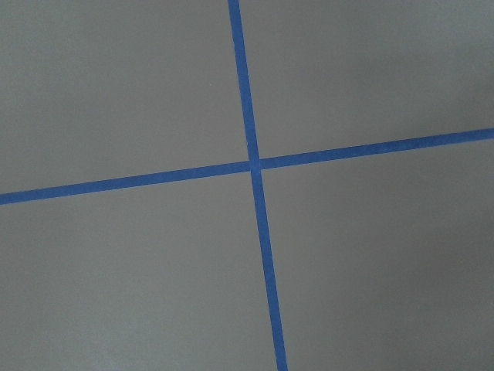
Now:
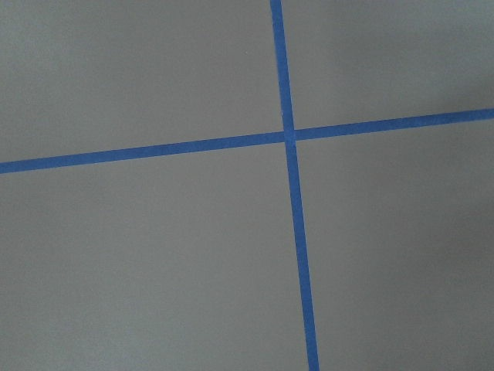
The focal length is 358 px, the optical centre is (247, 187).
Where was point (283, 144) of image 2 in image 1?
[248, 173]
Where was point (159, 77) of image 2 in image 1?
[127, 112]
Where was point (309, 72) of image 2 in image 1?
[271, 103]
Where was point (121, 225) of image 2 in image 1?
[96, 253]
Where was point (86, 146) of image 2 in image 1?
[60, 179]
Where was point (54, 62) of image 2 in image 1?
[28, 101]
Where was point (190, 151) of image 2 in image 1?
[159, 182]
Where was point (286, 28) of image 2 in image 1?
[248, 61]
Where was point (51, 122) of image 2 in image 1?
[27, 157]
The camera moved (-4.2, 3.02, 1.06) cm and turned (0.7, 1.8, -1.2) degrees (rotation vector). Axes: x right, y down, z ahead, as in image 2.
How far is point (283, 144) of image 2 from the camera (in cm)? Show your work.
Match in image 1: (248, 173)
Lens distortion: small
Without the rotation = (248, 173) rotated by (-0.7, -1.8, 1.2) degrees = (237, 177)
Parallax in x = 237 − 283 = -46 px
Pixels from centre = 237 − 247 = -10 px
Depth = (focal length × move right − pixels from centre × move ahead) / parallax = (358 × (-4.2) − (-10) × 1.06) / (-46) = (-1503.6 − (-10.6)) / (-46) = -1493 / (-46) = 32.5 cm
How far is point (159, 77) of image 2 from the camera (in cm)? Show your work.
Match in image 1: (127, 112)
Lens distortion: small
Without the rotation = (127, 112) rotated by (-0.7, -1.8, 1.2) degrees = (116, 113)
Parallax in x = 116 − 159 = -43 px
Pixels from centre = 116 − 247 = -131 px
Depth = (focal length × move right − pixels from centre × move ahead) / parallax = (358 × (-4.2) − (-131) × 1.06) / (-43) = (-1503.6 − (-138.86)) / (-43) = -1364.74 / (-43) = 31.7 cm
